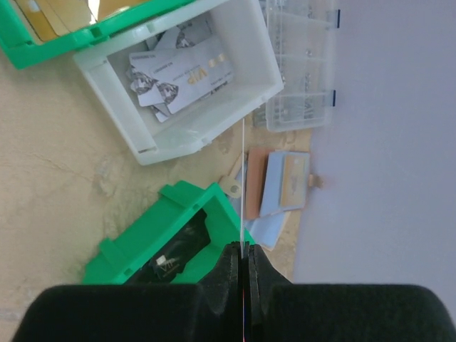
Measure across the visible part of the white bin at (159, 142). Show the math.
Physical size ≈ 18.4 cm
Edges: (110, 114), (270, 42)
Size in the image = √((270 - 110)² + (114 - 42)²) = 175 px
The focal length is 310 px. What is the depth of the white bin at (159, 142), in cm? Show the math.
Distance from the camera = focal length · physical size / size in the image = 310 · 18.4 / 175 = 32.6 cm
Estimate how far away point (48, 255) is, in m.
0.314
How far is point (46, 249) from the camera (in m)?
0.312
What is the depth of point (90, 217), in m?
0.333
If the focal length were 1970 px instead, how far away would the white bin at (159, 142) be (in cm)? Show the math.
Distance from the camera = focal length · physical size / size in the image = 1970 · 18.4 / 175 = 207.1 cm
